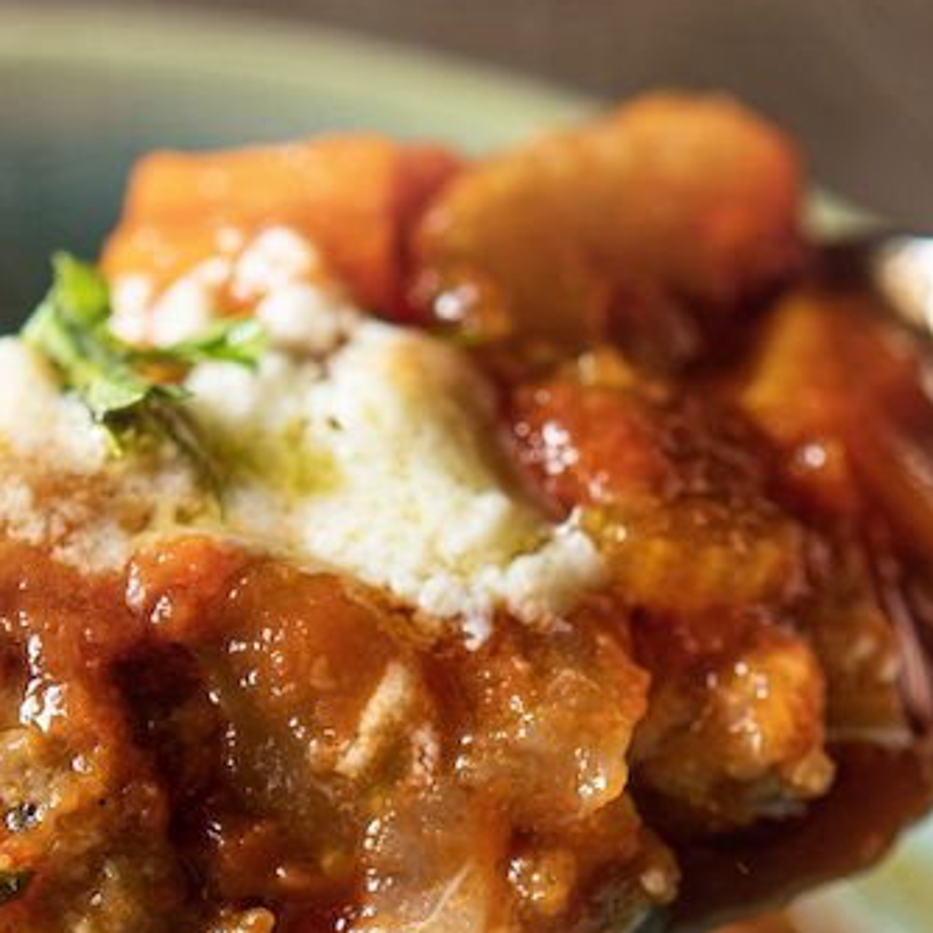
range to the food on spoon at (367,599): 16 cm
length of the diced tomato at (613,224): 2 cm
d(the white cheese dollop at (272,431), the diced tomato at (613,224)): 3 cm
